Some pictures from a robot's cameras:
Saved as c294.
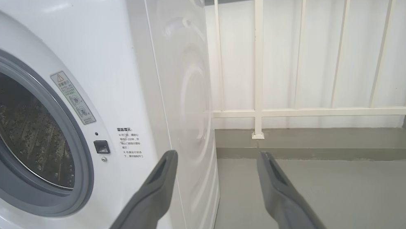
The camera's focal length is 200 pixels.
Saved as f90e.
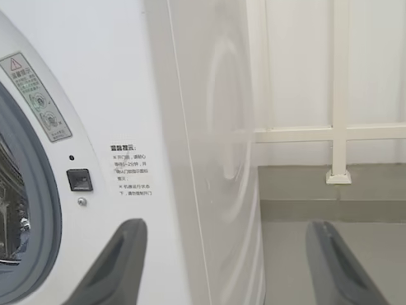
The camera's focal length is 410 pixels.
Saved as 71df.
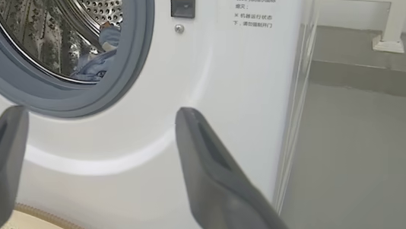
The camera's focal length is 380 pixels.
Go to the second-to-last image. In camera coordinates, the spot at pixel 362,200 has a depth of 111.7 cm.
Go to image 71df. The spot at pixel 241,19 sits 31.4 cm from the camera.
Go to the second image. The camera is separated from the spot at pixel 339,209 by 113.9 cm.
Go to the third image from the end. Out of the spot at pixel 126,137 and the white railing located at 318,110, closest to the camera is the spot at pixel 126,137.
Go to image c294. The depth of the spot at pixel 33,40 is 27.9 cm.
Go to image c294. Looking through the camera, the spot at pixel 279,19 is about 109.7 cm away.
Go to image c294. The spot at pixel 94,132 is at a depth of 31.1 cm.
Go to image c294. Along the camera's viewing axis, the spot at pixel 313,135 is 116.8 cm out.
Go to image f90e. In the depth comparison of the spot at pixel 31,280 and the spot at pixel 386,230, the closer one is the spot at pixel 31,280.
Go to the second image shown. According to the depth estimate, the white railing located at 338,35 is 113.2 cm from the camera.
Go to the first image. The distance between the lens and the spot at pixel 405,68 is 103.1 cm.
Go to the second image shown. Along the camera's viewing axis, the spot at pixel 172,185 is 34.0 cm out.
